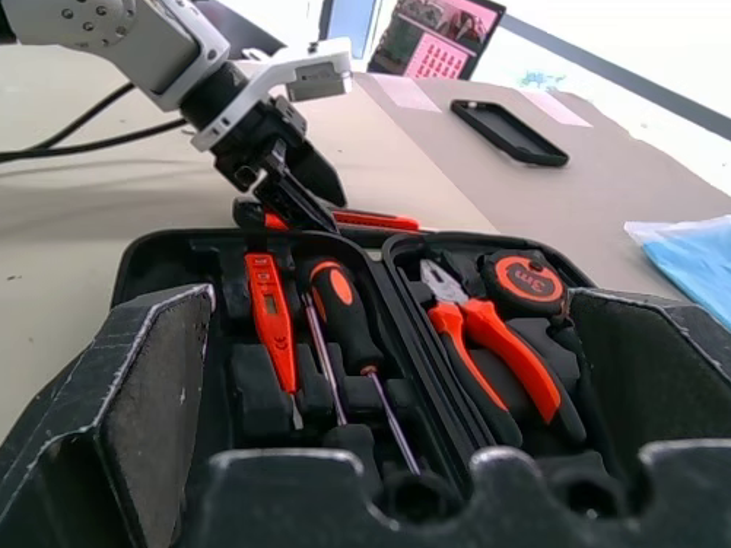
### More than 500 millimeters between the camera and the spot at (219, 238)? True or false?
false

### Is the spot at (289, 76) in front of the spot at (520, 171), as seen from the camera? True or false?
true

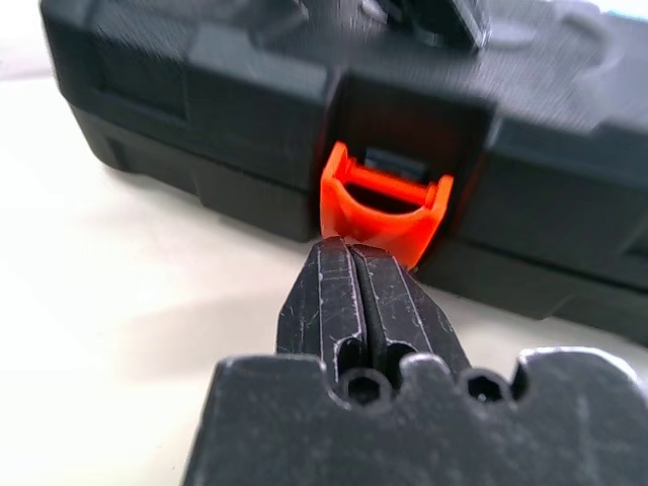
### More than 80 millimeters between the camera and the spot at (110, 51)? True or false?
true

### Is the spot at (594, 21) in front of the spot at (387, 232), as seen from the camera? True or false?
false

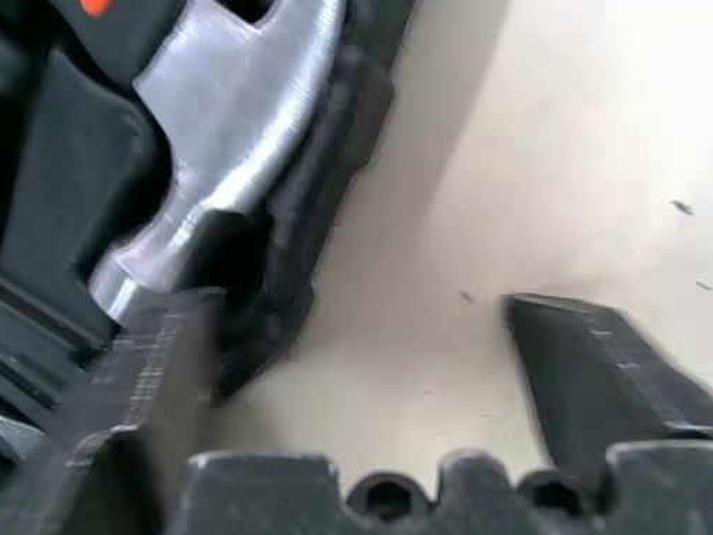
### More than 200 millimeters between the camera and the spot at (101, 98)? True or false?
false

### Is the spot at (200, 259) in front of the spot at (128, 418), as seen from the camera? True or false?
false

